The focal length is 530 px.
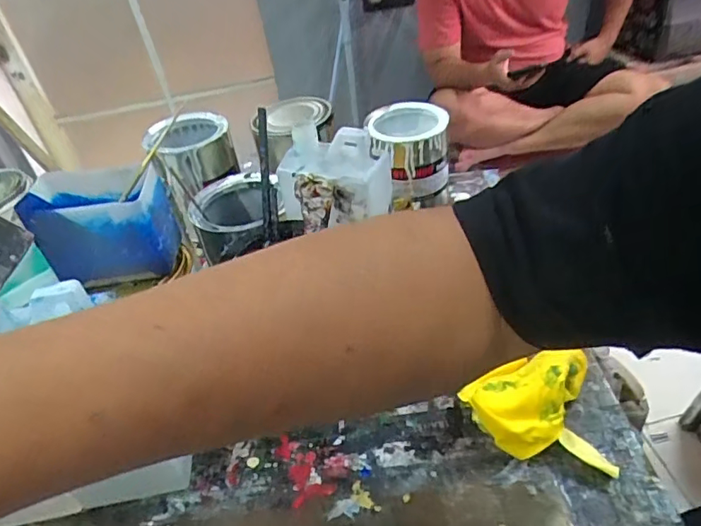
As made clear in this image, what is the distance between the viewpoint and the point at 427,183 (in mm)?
689

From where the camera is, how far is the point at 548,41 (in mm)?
1617

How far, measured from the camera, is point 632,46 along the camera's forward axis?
6.122 ft

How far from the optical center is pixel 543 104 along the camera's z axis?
58.63 inches

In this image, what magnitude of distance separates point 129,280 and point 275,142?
28.3 cm

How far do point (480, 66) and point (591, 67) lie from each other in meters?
0.537

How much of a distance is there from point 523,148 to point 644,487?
1.414 m

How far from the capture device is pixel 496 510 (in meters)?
0.431

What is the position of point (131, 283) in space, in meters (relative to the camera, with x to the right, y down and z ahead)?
(-0.182, 0.017, 0.448)

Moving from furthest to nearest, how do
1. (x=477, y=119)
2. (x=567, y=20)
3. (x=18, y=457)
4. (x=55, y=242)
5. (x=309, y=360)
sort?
1. (x=567, y=20)
2. (x=477, y=119)
3. (x=55, y=242)
4. (x=309, y=360)
5. (x=18, y=457)

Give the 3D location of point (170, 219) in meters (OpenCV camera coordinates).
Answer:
(-0.157, -0.038, 0.468)

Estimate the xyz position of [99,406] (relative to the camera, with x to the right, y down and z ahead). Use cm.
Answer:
(-6.3, 3.6, 13.6)

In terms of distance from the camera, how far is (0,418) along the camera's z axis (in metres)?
0.122

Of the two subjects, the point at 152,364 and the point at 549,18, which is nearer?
the point at 152,364

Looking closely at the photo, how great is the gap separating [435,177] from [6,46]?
1.645 metres

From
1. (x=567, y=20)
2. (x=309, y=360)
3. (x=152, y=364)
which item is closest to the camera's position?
(x=152, y=364)

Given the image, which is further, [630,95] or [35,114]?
[35,114]

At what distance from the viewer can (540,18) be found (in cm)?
148.3

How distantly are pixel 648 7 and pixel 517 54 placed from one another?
33.12 inches

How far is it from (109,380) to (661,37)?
234.6cm

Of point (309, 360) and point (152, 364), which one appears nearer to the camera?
point (152, 364)

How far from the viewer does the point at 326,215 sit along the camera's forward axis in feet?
1.512

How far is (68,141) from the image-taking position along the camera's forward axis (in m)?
1.986
